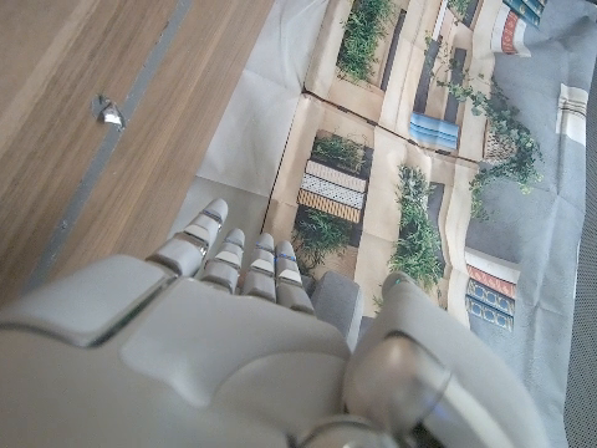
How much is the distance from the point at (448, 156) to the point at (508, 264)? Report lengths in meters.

0.271

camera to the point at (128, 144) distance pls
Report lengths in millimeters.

269

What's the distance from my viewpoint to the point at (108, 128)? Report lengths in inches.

9.1

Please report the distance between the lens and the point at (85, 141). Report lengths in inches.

8.3

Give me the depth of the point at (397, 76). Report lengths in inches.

26.3

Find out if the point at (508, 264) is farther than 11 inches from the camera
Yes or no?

yes

